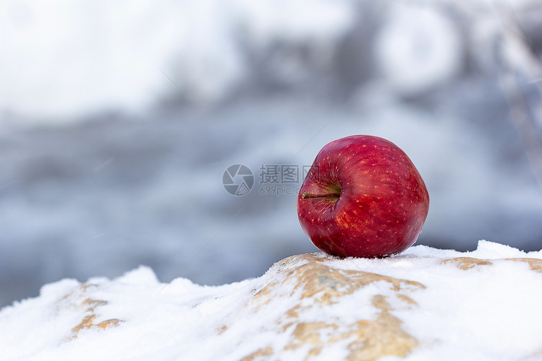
Please report the distance between the lens and the red apple at (363,198). Give it in centimeters. 26.3
How distant is the red apple at (363,198) from the apple stem at (319,195)? Give it in centimeters. 3.5
distance from camera to the apple stem at (319,195)? Give it in centimeters. 29.0
Give the depth of the point at (368,233) relative to the camera. Give it in centimeters. 26.5
How far from the point at (365,184) is the point at (368,233)? Give it in centimeters. 2.7
the point at (402,195) further than 60cm from cam No
